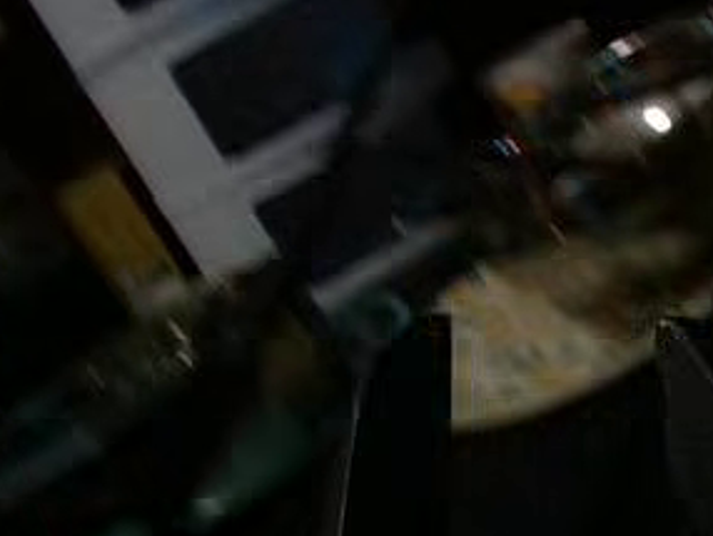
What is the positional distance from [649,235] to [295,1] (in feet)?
1.030

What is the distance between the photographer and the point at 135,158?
67.4 centimetres

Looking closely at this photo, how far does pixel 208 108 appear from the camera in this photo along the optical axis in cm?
62.1

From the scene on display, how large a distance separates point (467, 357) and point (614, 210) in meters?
0.114

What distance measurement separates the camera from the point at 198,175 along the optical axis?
63.8 cm

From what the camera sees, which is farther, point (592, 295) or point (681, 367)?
point (592, 295)

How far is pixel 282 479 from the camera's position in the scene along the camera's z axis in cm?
45.3

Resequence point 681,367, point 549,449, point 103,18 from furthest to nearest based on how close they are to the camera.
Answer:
point 103,18 > point 549,449 > point 681,367

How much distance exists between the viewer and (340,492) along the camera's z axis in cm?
8.2

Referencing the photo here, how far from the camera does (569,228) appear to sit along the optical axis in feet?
1.288

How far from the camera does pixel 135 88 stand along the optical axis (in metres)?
0.626

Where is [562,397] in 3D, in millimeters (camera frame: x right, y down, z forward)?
(78, 49, 380)

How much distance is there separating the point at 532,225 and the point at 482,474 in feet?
0.323

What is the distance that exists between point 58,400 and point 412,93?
275mm

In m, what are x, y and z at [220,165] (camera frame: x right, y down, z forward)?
(-0.083, -0.064, 0.630)

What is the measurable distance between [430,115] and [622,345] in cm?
29.3

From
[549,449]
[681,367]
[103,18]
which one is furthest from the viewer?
[103,18]

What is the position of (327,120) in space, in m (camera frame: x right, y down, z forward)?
(-0.017, -0.092, 0.627)

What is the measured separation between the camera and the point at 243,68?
61.6cm

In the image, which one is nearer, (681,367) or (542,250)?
(681,367)

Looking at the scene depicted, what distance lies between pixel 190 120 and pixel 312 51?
3.38 inches

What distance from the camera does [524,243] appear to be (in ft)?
1.314
